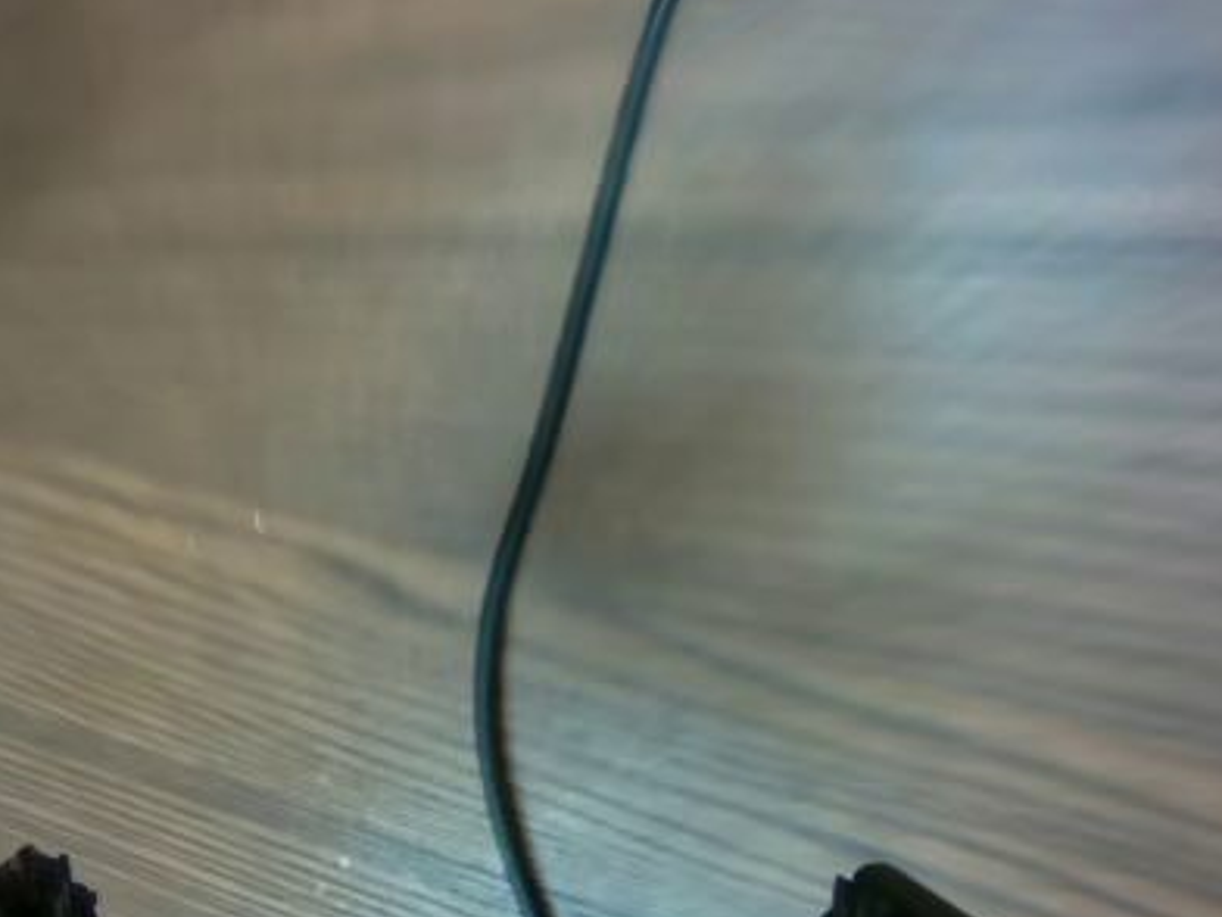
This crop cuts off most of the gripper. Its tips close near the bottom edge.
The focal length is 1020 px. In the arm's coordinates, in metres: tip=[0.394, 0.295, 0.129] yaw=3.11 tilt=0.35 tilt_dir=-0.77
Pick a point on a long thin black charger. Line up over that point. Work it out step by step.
Long thin black charger: at (494, 622)
Where the gripper would land: (637, 587)
Gap right in the picture ≈ -0.033 m
Gap up in the picture ≈ -0.011 m
Picture right, in the arm's axes = (cos(yaw), sin(yaw)) = (cos(3.11), sin(3.11)) = (-1.000, 0.032)
Picture up, in the arm's axes = (-sin(yaw), cos(yaw)) = (-0.032, -1.000)
Move = gap right * picture right + gap up * picture up = -0.033 * (-1.000, 0.032) + (-0.011) * (-0.032, -1.000) = (0.033, 0.010) m
New position = tip + move = (0.394, 0.295) + (0.033, 0.010) = (0.427, 0.305) m
Length of the move = sqrt(0.033^2 + 0.010^2) = 0.034 m
Lined up already (within 0.02 m)? 0.034 >= 0.02, so no
